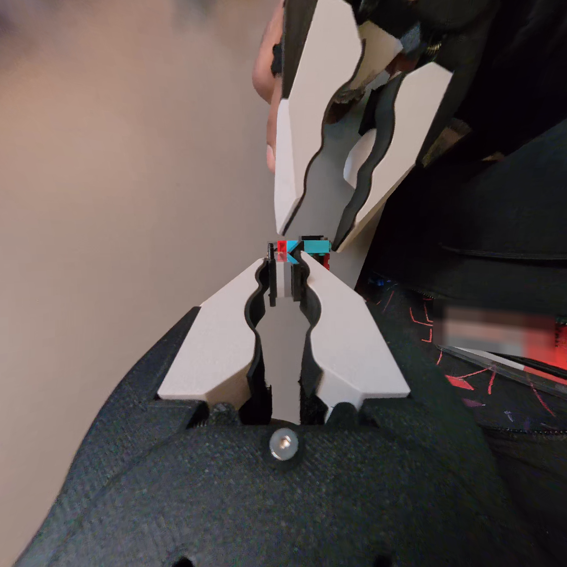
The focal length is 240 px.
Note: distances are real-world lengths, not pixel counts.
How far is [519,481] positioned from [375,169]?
181mm

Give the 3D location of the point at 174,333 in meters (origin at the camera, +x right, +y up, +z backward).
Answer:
(-0.038, -0.017, -0.082)

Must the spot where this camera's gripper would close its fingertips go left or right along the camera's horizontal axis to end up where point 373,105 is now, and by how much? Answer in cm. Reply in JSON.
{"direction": "right", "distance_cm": 5.6}

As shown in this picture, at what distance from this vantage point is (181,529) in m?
0.04

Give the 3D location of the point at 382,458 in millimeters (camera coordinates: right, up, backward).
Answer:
(20, -35, -48)

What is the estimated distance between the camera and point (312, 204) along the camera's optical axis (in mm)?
228

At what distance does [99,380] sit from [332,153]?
0.936 feet

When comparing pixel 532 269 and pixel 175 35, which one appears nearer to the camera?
pixel 532 269

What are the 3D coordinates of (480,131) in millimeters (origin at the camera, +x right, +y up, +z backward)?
(236, 182, -285)

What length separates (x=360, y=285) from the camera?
263 mm

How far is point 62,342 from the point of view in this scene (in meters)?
0.18

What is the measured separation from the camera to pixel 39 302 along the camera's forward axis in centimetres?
17.9

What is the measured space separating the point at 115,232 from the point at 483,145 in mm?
422

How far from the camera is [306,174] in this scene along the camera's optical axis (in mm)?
125

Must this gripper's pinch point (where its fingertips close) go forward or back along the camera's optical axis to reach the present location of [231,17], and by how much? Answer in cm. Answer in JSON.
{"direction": "forward", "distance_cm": 4.5}

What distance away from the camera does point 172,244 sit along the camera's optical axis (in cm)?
20.0

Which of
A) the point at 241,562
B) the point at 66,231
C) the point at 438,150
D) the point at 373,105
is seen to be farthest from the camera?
the point at 438,150

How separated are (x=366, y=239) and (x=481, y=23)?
154mm

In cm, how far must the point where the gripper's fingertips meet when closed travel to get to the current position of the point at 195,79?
17.2

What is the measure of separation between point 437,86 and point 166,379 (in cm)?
17.3

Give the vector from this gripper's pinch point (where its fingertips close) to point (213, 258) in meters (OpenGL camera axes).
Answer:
(-0.062, 0.006, -0.056)

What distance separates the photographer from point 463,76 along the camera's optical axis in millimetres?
117

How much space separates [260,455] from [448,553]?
34 millimetres

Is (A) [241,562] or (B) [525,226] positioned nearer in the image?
(A) [241,562]

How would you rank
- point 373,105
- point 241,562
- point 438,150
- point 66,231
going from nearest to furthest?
point 241,562
point 373,105
point 66,231
point 438,150

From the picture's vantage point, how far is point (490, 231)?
7.26 inches

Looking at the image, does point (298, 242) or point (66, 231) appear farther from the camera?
point (66, 231)
